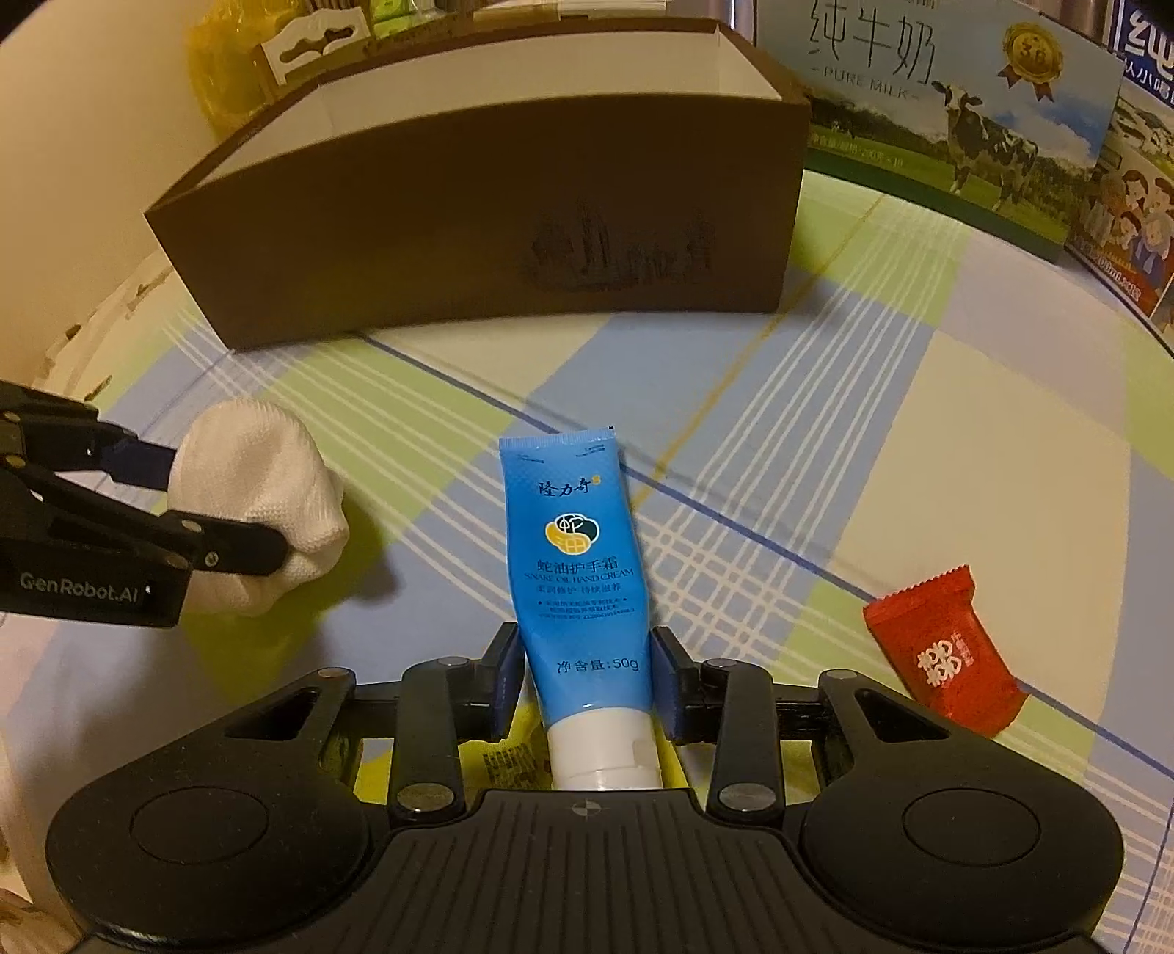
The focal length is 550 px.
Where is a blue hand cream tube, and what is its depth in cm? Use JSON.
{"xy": [577, 574], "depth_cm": 15.0}
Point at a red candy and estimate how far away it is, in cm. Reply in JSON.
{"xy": [927, 627], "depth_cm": 15.7}
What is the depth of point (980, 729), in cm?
13.3
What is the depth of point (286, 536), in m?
0.169
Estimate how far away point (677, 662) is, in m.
0.107
